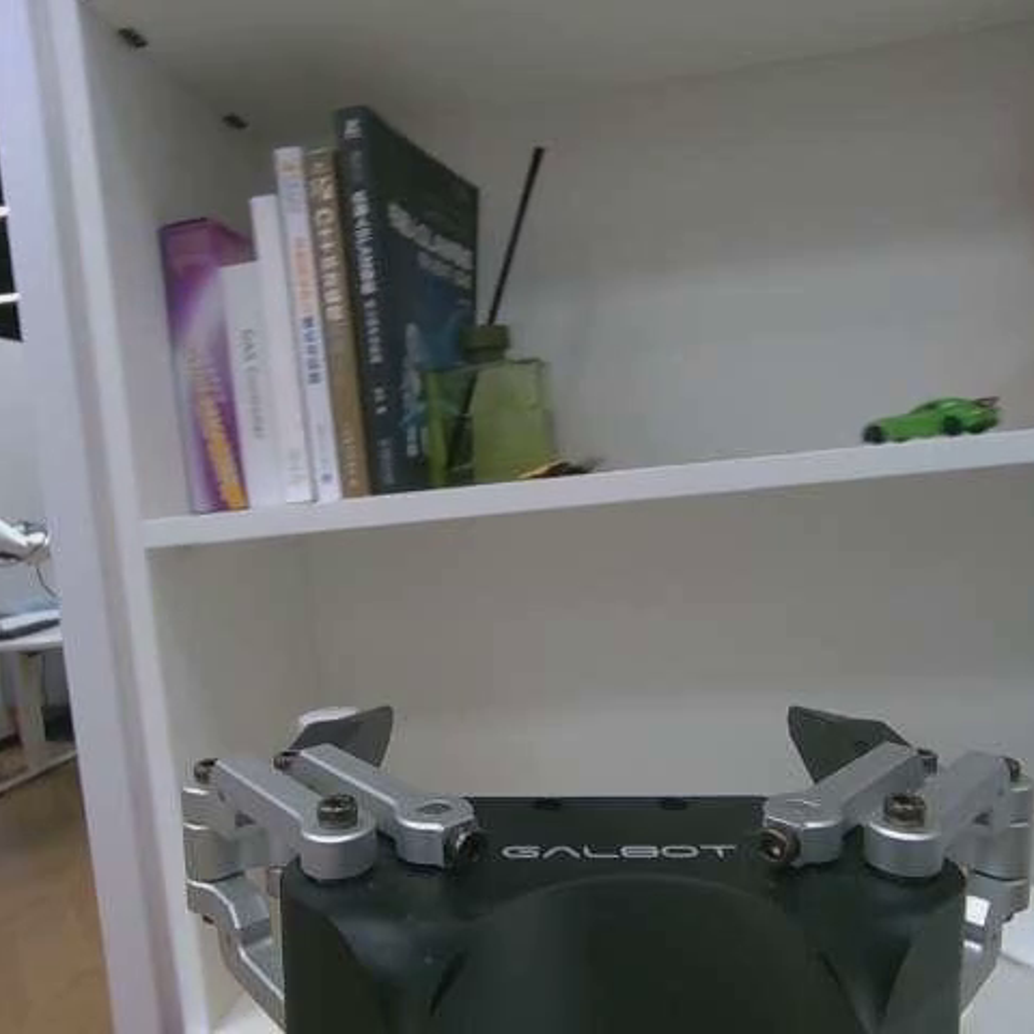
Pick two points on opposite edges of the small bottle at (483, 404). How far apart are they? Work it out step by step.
Actual span ≈ 8.9 cm
Edges: (427, 408), (548, 400)
Apparent span = √((548 − 427)² + (408 − 400)²) = 121 px
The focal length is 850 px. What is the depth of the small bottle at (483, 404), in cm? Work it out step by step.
Distance from the camera = focal length × actual span / apparent span = 850 × 8.9 / 121 = 62.5 cm
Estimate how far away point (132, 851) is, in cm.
82.3
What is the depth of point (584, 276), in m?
0.73
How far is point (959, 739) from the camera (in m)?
0.71
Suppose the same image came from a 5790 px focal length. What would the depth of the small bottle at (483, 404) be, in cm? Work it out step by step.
Distance from the camera = focal length × actual span / apparent span = 5790 × 8.9 / 121 = 425.9 cm
